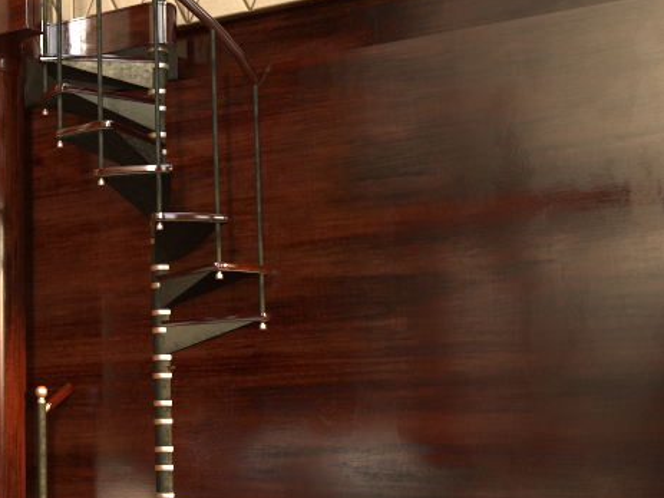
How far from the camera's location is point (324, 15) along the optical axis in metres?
5.26

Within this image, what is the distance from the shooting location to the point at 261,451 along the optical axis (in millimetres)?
4445

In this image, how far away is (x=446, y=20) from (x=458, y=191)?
1059 millimetres

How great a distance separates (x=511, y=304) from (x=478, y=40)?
0.88 meters

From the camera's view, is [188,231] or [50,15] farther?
[50,15]

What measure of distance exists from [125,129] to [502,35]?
1324 millimetres

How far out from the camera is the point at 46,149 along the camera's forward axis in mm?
4982

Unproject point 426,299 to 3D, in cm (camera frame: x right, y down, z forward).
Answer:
(31, 17, 425)

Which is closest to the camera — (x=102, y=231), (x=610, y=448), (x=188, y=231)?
(x=610, y=448)

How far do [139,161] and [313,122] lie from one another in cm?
66

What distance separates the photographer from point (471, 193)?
4222mm

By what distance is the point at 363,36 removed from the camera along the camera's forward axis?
17.0 ft

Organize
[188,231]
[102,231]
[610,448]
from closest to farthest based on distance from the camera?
[610,448] → [188,231] → [102,231]

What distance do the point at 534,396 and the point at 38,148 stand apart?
220cm

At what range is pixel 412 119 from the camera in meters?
4.34

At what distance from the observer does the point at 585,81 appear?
13.5 feet

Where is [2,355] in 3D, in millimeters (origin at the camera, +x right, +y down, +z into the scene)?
(-1216, 392, 4599)

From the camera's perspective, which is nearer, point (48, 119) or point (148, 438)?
point (148, 438)

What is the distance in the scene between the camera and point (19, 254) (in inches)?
186

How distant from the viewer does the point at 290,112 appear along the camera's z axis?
4534 millimetres

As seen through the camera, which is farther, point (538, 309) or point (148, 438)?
point (148, 438)

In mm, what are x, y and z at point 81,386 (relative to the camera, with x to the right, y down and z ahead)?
(-959, 527, 4795)

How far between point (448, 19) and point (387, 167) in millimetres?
951
